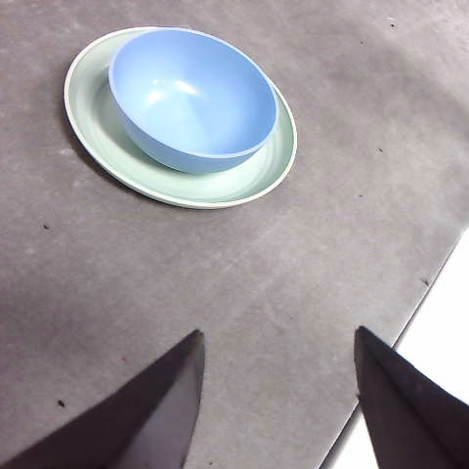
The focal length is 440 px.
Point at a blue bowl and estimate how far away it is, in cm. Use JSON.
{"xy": [198, 105], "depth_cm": 42.5}
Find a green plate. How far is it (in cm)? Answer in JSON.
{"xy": [90, 105], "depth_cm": 36.9}
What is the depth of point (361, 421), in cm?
33.8
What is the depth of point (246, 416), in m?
0.31
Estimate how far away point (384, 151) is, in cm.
50.6
